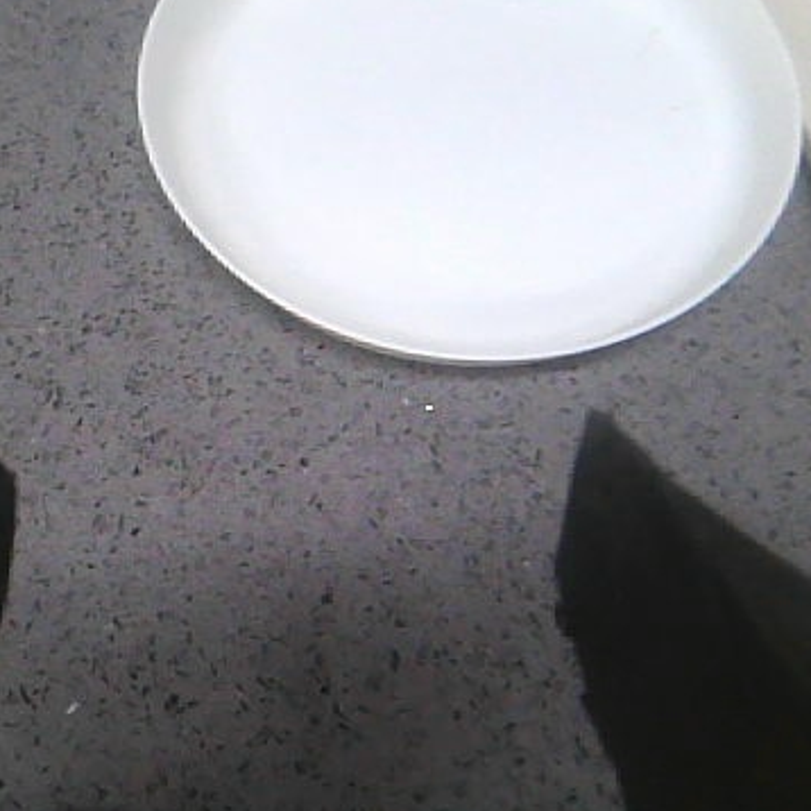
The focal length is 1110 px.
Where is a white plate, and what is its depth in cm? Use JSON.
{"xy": [470, 109], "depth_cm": 33.5}
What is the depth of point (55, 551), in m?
0.265
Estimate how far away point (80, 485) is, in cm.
27.4
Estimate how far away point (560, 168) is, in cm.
32.3
